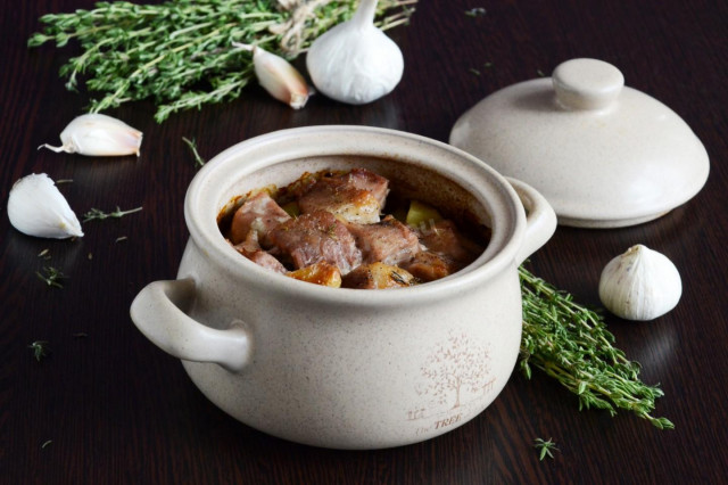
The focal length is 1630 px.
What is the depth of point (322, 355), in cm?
61.9
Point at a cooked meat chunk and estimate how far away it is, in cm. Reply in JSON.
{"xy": [316, 241], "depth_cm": 66.5}
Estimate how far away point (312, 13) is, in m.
0.967
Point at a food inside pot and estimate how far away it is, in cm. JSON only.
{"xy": [349, 232], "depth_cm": 68.3}
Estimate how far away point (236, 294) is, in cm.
62.5
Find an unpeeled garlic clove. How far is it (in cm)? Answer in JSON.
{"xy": [98, 137], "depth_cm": 86.9}
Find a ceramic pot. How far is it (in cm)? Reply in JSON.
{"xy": [339, 328], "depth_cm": 61.5}
